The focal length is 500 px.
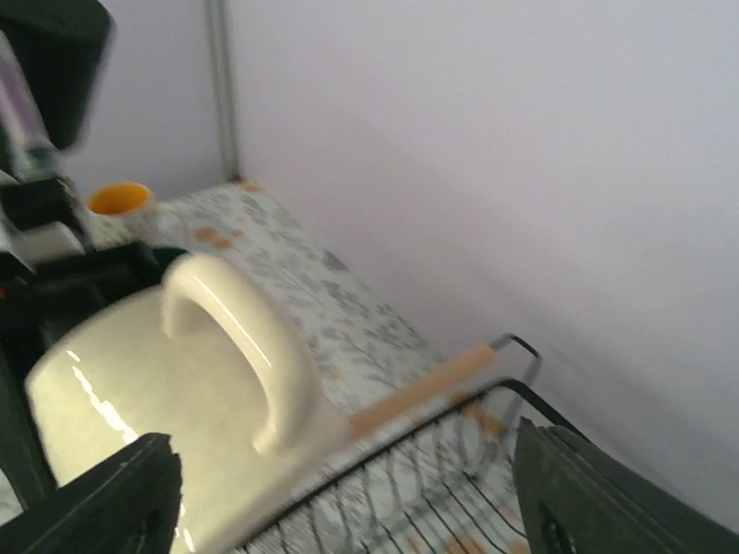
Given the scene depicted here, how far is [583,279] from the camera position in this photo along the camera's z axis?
0.458 meters

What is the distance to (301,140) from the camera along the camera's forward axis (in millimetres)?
762

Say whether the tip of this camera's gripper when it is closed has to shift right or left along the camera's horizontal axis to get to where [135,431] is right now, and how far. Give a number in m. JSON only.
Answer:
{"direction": "left", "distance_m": 0.073}

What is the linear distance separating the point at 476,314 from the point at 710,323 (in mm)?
248

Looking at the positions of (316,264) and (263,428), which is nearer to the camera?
(263,428)

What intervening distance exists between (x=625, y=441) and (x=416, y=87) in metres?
0.416

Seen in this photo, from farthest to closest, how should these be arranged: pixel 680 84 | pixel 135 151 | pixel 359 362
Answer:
1. pixel 135 151
2. pixel 359 362
3. pixel 680 84

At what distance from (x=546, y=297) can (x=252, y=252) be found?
0.476m

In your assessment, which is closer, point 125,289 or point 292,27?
point 125,289

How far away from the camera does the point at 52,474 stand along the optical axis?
15.8 cm

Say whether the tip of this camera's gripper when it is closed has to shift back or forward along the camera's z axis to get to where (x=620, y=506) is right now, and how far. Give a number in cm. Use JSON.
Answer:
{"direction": "back", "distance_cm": 2.8}

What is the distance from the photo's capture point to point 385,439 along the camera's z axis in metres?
0.571

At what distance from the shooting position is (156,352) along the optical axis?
163mm

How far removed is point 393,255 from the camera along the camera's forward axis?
68.4cm

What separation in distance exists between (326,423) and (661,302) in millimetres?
355

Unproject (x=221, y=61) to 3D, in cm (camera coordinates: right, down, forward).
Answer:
(-25.6, -37.0, 84.2)

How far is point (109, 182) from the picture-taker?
2.782 feet

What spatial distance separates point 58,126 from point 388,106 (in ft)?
1.420

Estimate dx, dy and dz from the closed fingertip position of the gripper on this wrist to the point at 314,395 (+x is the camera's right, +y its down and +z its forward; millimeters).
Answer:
(-14, 0, 50)

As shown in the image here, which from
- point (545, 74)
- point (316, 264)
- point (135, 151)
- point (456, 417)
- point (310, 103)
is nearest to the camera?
point (545, 74)

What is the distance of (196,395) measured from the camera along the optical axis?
0.160 m

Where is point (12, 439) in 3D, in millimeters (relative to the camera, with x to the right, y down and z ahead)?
(-117, 53, 154)

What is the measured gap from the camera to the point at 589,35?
38.0 cm

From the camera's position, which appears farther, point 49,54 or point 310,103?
point 310,103

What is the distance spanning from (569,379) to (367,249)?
332mm

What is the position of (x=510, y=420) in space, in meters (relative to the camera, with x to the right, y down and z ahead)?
(0.168, 0.171, 0.595)

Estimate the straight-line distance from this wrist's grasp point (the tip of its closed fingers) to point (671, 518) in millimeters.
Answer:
52
